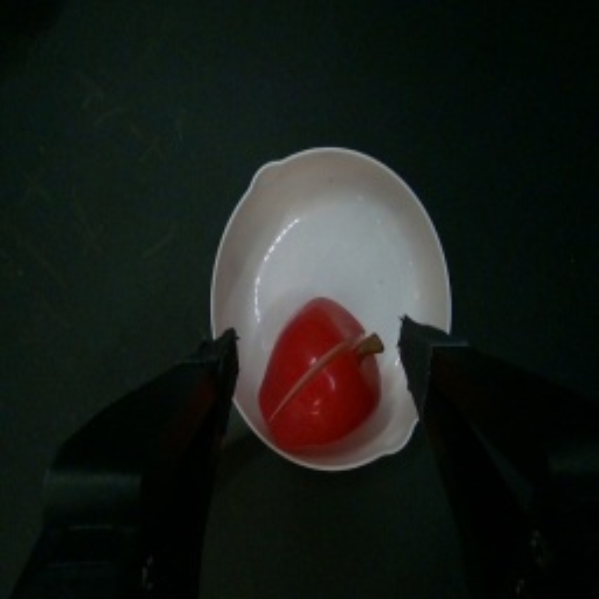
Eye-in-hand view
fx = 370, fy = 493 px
how far is it the point at (x=326, y=223) to pixel (x=417, y=113)
(in cm) Answer: 7.1
distance camera the point at (x=326, y=223)
(in cm) Answer: 19.1
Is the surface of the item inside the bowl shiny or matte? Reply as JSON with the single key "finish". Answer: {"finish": "shiny"}
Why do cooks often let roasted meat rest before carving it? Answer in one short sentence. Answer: Resting helps the meat hold on to more of its juices when it is cut.
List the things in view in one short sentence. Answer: There is a white bowl with a red toy fruit or vegetable in it, on a dark surface between two black gripper fingers.
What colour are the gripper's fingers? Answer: Black
